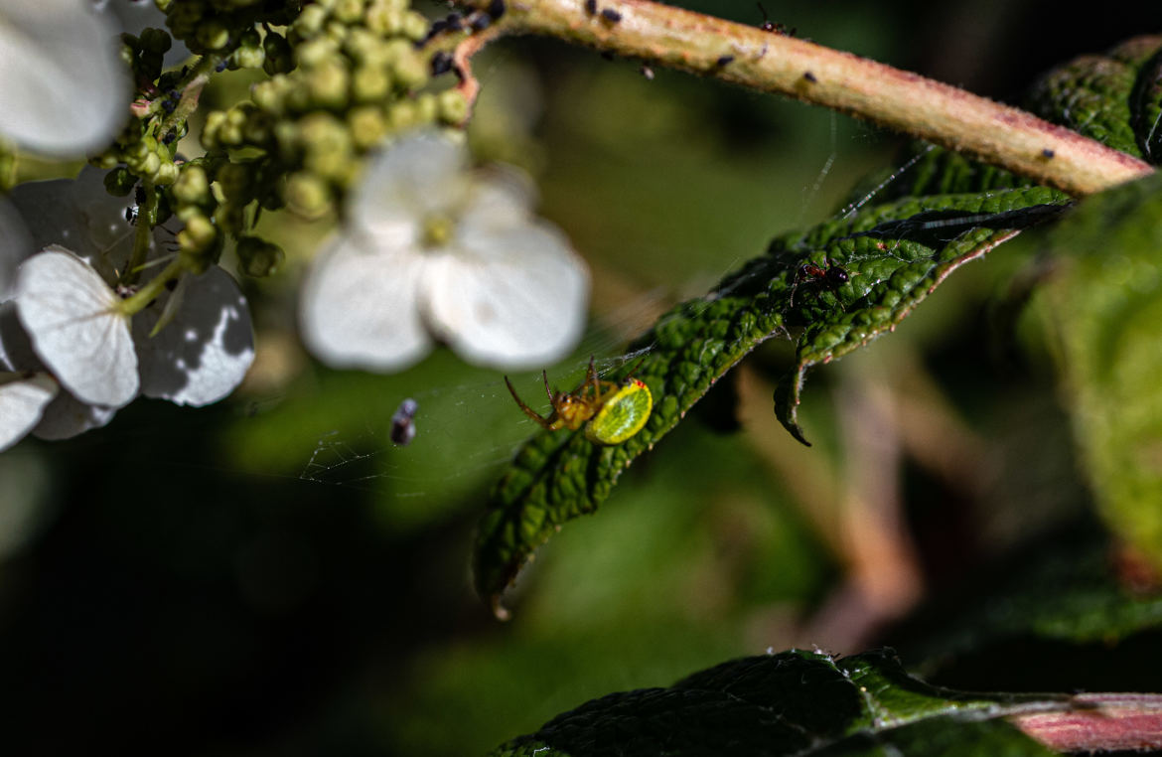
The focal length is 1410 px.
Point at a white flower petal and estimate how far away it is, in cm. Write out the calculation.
Position in the image: (509, 297)
Endpoints: (423, 302), (588, 292)
Span in the image = √((588 - 423)² + (302 - 292)²) = 165 px
True span ≈ 1.0 cm
Distance from the camera = focal length · true span / span in the image = 1410 · 1.0 / 165 = 8.5 cm
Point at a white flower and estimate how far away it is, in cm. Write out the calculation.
Position in the image: (443, 267)
Endpoints: (315, 263), (587, 274)
Span in the image = √((587 - 315)² + (274 - 263)²) = 272 px
True span ≈ 1.6 cm
Distance from the camera = focal length · true span / span in the image = 1410 · 1.6 / 272 = 8.3 cm
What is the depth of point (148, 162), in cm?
8.4
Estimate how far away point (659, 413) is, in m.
0.091
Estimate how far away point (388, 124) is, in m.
0.076
